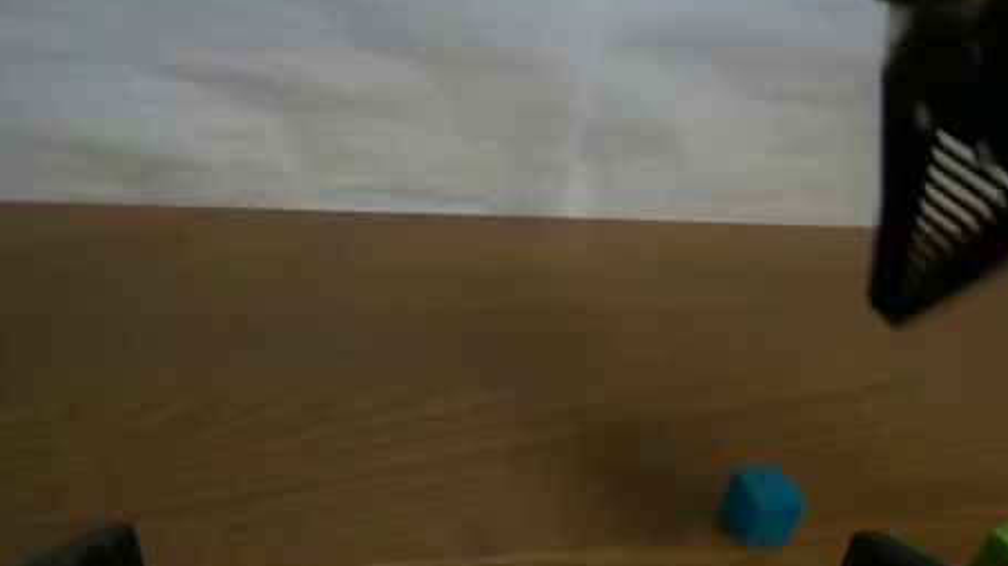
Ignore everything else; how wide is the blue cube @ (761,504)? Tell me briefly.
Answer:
About 1.5 in.
